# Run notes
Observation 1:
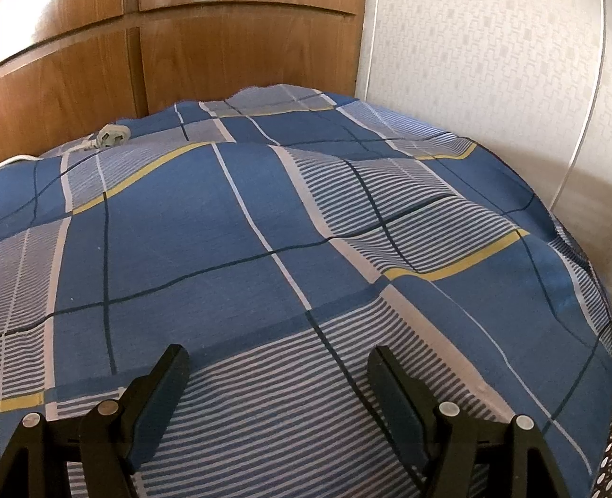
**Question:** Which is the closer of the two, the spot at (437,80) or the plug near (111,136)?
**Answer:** plug near (111,136)

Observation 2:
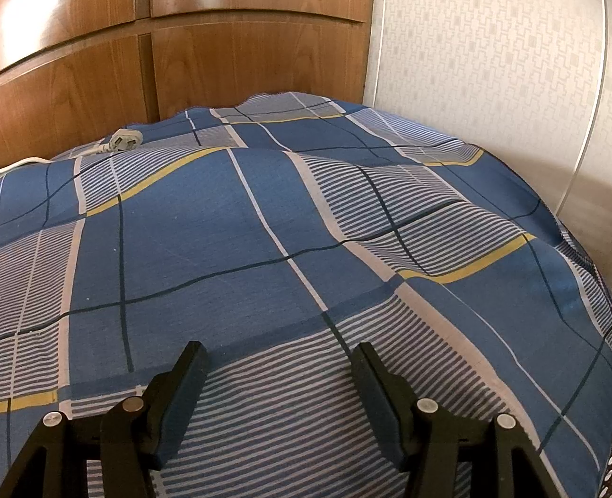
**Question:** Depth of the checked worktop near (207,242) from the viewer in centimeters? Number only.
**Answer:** 16.5

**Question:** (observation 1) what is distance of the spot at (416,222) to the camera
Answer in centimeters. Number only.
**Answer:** 17.5

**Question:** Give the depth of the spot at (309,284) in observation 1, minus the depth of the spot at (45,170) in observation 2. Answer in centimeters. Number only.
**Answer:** -4.9

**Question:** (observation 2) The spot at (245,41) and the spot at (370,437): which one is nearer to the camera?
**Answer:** spot at (370,437)

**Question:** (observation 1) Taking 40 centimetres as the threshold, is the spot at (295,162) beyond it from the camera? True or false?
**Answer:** false

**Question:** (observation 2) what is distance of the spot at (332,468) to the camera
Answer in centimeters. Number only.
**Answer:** 7.9

